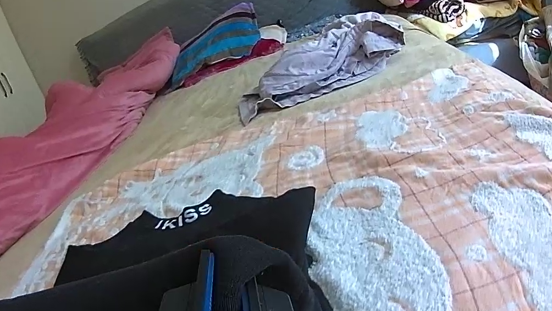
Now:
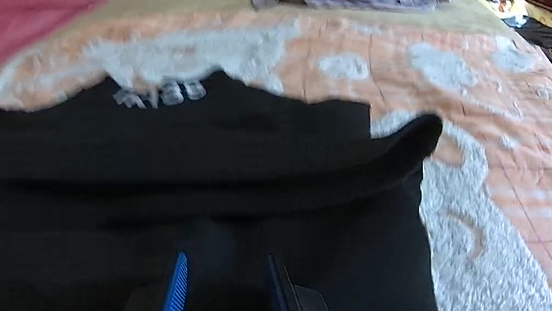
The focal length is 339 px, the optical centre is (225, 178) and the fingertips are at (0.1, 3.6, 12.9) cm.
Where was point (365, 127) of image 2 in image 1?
[310, 205]
